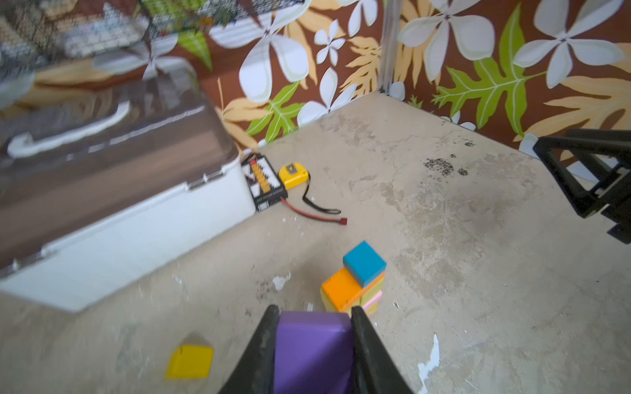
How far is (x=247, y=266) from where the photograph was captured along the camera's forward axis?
366 millimetres

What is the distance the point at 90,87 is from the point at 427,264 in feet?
2.009

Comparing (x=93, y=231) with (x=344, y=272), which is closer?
(x=344, y=272)

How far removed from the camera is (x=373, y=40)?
25.71 inches

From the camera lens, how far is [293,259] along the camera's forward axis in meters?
0.365

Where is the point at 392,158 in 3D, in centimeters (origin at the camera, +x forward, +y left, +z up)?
(50.1, -17.9, 7.7)

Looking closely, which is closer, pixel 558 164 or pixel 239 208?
pixel 558 164

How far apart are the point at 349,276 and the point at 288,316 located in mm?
138

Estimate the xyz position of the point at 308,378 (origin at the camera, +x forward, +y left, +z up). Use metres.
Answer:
(0.083, 0.002, -0.065)

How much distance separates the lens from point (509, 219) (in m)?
0.371

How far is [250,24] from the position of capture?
0.454 metres

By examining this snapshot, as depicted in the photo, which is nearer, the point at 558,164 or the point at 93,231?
the point at 558,164

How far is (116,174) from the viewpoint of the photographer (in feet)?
0.870

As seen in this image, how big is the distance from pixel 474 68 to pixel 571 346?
538 millimetres

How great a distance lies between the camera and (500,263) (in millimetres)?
327

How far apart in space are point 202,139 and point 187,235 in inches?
6.39

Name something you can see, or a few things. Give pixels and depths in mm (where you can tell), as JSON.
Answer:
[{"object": "teal cube", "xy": [365, 263], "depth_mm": 206}, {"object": "loose yellow block", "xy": [189, 360], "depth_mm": 271}, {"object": "orange cube", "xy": [340, 288], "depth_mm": 208}, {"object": "purple block", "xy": [313, 352], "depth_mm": 83}, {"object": "red-tipped cable", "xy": [344, 222]}]

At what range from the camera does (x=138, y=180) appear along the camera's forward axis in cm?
28.1
